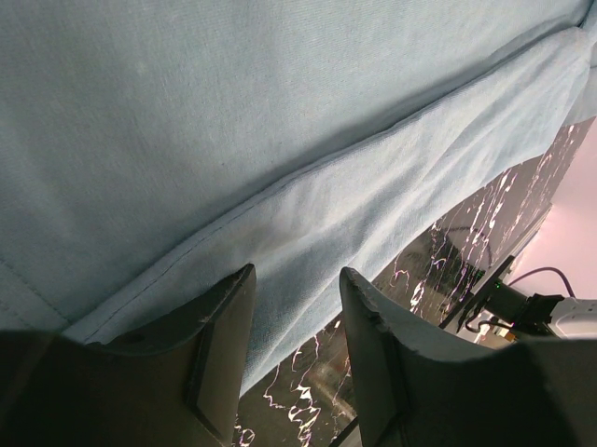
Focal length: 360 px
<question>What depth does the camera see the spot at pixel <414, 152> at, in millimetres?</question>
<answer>197 mm</answer>
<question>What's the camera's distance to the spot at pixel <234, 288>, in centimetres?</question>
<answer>11.2 cm</answer>
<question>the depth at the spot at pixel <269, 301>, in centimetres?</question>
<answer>17.3 cm</answer>
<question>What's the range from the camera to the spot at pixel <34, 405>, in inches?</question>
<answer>1.2 in</answer>
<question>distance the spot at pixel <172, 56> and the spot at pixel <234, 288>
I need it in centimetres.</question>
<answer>6.6 cm</answer>
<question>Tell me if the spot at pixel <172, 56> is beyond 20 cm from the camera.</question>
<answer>nope</answer>
